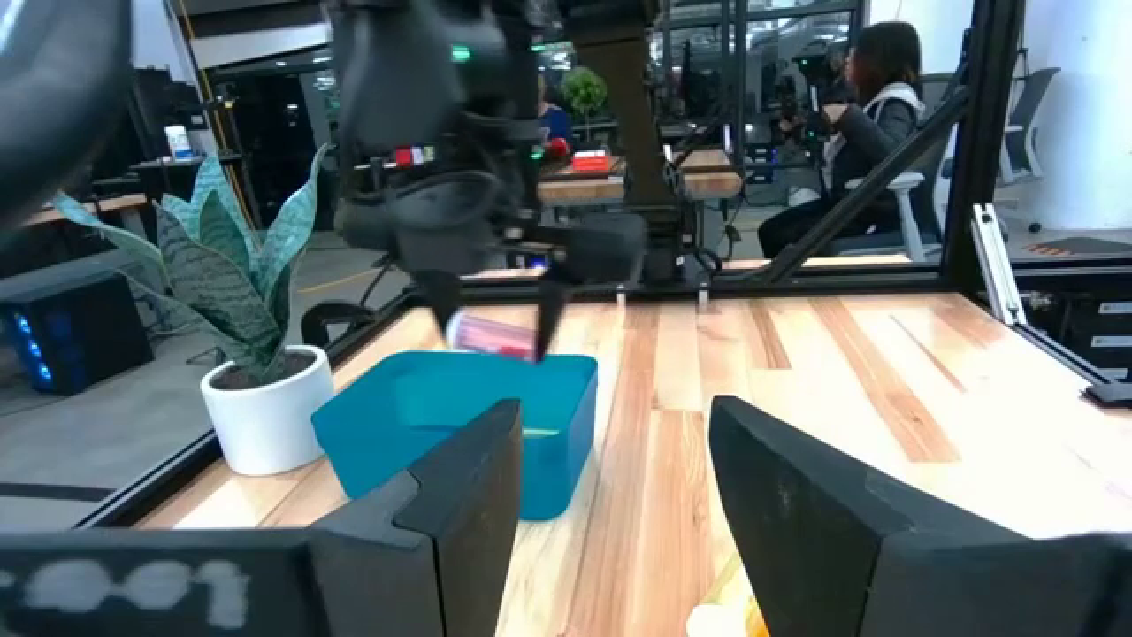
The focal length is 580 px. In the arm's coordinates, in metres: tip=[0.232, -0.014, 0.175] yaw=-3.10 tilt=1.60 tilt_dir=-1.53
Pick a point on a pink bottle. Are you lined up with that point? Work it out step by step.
Pink bottle: pixel (496, 333)
Going straight down, the gripper lands: below the image
Gap right in the image ≈ -0.069 m
Gap up in the image ≈ 0.285 m
Image right, in the arm's axes = (cos(yaw), sin(yaw)) = (cos(-3.10), sin(-3.10)) = (-0.999, -0.042)
Image up, in the arm's axes = (-sin(yaw), cos(yaw)) = (0.042, -0.999)
Move = gap right × image right + gap up × image up = -0.069 × (-0.999, -0.042) + 0.285 × (0.042, -0.999) = (0.081, -0.282) m
Target = tip + move = (0.232, -0.014) + (0.081, -0.282) = (0.313, -0.296) m
Length of the move = √(0.081² + (-0.282)²) = 0.293 m
Lined up (within 0.02 m)? 0.293 ≥ 0.02, so no
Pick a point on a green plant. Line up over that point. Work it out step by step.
Green plant: pixel (266, 399)
Going straight down, the gripper lands: below the image
Gap right in the image ≈ -0.253 m
Gap up in the image ≈ 0.296 m
Image right, in the arm's axes = (cos(yaw), sin(yaw)) = (cos(-3.10), sin(-3.10)) = (-0.999, -0.042)
Image up, in the arm's axes = (-sin(yaw), cos(yaw)) = (0.042, -0.999)
Move = gap right × image right + gap up × image up = -0.253 × (-0.999, -0.042) + 0.296 × (0.042, -0.999) = (0.265, -0.285) m
Target = tip + move = (0.232, -0.014) + (0.265, -0.285) = (0.497, -0.299) m
Length of the move = √(0.265² + (-0.285)²) = 0.389 m
Lined up before the move (within 0.02 m)? 0.389 ≥ 0.02, so no
